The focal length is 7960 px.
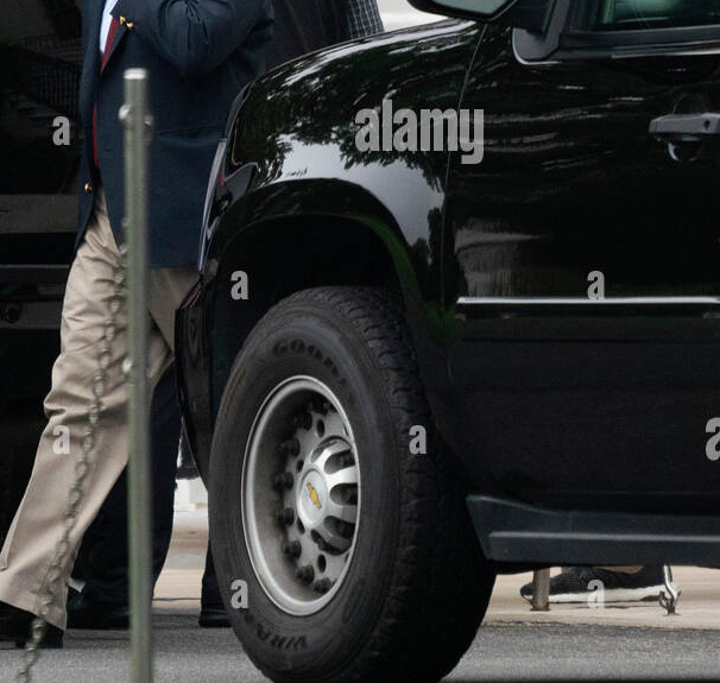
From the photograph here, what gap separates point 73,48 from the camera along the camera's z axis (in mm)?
19292

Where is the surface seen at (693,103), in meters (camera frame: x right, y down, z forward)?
(0.63, -0.45, 15.05)

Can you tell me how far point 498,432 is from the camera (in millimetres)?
15755

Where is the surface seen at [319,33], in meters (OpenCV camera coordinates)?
(-0.11, -0.82, 21.24)

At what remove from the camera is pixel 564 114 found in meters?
15.6

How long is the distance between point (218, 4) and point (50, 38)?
0.86 m

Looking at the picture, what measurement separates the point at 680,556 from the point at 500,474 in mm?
782

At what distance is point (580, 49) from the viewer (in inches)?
619

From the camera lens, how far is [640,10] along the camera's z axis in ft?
51.4

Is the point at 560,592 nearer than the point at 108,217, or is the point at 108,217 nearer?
the point at 108,217

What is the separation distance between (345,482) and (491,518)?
64 cm

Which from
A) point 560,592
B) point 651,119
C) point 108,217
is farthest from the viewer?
point 560,592

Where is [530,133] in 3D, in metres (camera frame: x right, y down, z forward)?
(0.34, -0.41, 15.70)

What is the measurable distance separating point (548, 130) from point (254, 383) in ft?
4.44

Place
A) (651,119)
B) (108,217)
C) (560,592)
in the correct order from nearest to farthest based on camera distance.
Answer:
(651,119)
(108,217)
(560,592)

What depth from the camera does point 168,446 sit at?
823 inches

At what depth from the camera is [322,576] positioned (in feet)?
54.1

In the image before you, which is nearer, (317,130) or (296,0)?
(317,130)

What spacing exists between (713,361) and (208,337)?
2.87 metres

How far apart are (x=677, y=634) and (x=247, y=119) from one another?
3841 millimetres

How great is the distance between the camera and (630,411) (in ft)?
50.1

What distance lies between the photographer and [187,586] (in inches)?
1004

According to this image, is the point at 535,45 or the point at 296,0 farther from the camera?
the point at 296,0
